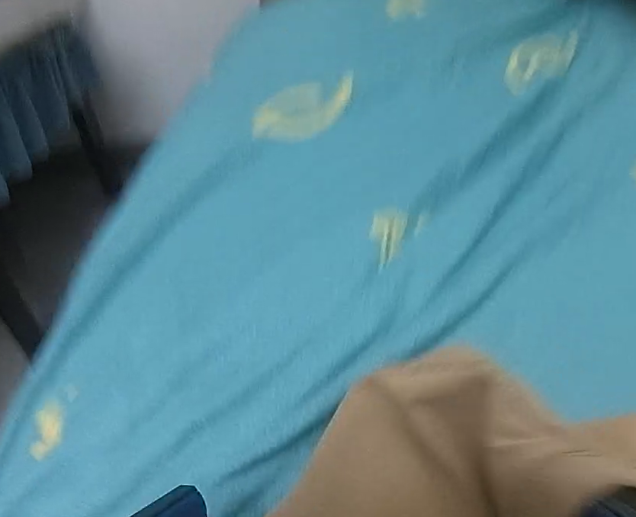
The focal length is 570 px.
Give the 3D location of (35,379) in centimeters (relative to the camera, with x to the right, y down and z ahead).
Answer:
(-11.7, 4.4, 21.0)

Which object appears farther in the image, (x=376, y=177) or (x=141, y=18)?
(x=141, y=18)

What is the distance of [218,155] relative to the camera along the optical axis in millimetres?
285

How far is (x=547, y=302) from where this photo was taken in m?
0.20

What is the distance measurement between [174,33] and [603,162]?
2.295ft

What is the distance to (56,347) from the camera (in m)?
0.22

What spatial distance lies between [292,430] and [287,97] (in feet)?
0.68

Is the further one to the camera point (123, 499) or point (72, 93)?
point (72, 93)

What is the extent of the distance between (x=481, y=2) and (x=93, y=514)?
43.7 centimetres

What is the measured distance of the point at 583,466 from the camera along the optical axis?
0.12 meters

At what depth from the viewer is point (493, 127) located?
282 millimetres

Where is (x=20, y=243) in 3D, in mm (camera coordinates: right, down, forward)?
(-525, -45, 905)

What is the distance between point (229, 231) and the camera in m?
0.24

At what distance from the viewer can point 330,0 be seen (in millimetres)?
438

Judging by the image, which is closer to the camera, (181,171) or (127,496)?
(127,496)

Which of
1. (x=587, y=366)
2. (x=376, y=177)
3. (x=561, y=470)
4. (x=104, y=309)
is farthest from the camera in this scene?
(x=376, y=177)

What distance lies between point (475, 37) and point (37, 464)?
0.36 m

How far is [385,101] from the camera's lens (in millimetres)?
305

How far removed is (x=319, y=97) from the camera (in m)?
0.31

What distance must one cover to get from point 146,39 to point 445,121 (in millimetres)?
669

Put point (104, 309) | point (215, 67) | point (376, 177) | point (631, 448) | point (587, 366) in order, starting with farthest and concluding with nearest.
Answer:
point (215, 67), point (376, 177), point (104, 309), point (587, 366), point (631, 448)

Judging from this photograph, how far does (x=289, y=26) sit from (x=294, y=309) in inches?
10.94

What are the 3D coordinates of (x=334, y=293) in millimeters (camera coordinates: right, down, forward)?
(6, 13, 209)
